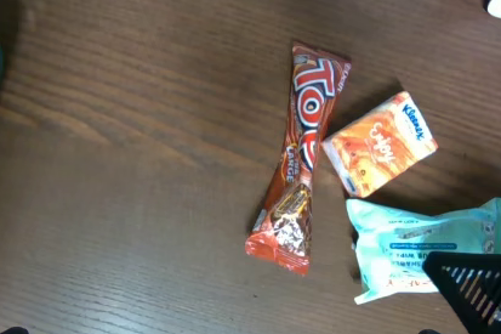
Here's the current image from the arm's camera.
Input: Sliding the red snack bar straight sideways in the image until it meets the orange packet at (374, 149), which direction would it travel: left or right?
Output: right
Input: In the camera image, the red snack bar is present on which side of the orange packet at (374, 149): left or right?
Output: left
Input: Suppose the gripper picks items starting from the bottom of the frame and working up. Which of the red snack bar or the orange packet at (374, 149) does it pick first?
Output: the red snack bar
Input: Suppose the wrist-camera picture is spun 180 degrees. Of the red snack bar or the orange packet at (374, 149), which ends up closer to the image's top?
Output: the red snack bar
